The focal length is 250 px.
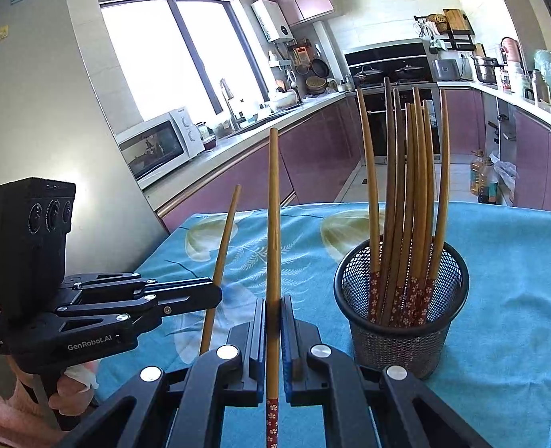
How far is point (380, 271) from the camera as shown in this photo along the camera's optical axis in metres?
0.165

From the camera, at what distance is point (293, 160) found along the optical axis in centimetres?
132.4

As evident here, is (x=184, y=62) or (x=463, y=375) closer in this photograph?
(x=463, y=375)

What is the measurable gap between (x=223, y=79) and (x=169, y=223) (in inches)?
43.28

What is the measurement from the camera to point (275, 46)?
207.6cm

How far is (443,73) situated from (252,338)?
252.1 centimetres

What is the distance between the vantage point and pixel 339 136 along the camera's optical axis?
1957mm

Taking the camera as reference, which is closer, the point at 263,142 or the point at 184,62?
the point at 263,142

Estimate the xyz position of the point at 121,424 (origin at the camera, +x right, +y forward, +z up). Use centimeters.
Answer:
(-4.5, 4.2, -5.6)

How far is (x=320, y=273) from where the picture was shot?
0.299 metres

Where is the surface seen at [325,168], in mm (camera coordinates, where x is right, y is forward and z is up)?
(351, 1683, 396)

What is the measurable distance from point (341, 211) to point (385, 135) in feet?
7.094

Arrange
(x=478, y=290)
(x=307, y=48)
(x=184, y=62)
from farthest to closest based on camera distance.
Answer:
1. (x=307, y=48)
2. (x=184, y=62)
3. (x=478, y=290)

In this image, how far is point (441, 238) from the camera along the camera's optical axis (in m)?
0.137

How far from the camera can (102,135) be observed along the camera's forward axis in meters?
0.459

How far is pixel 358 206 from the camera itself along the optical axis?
0.366m

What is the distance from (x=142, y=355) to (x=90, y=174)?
423mm

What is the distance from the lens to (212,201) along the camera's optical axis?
0.872 meters

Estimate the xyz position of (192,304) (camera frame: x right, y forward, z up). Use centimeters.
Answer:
(-5.3, 14.6, -5.1)

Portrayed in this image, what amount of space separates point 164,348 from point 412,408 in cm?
30.6

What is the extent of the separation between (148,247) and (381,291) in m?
0.573

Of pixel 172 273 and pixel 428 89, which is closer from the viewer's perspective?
pixel 172 273

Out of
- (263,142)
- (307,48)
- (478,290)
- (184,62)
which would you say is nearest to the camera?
(478,290)
